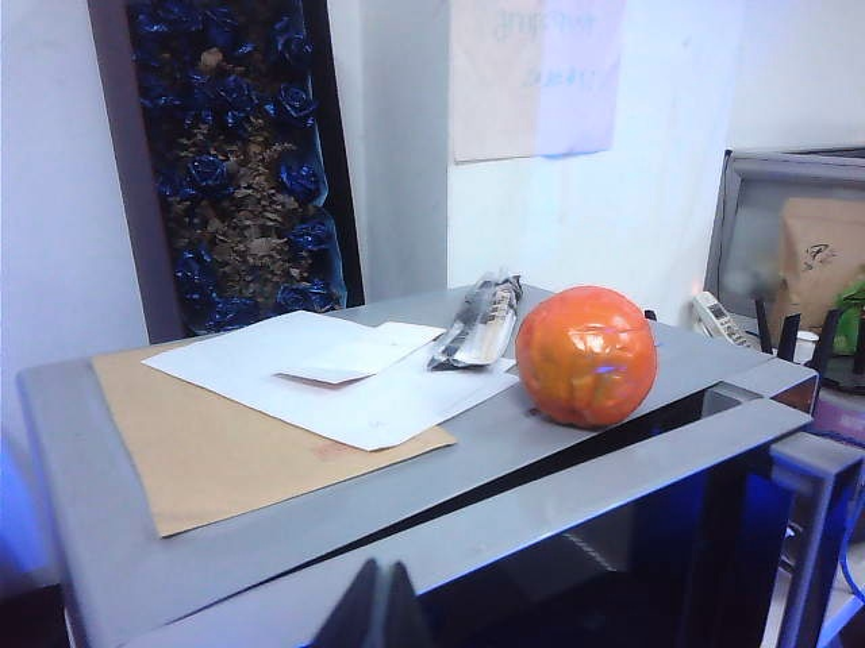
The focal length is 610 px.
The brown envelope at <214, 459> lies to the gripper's left.
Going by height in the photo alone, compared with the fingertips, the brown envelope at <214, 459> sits higher.
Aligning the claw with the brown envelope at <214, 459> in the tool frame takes 10.4 centimetres to the left and 12.2 centimetres down.
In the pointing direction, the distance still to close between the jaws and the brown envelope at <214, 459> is 16.4 centimetres.
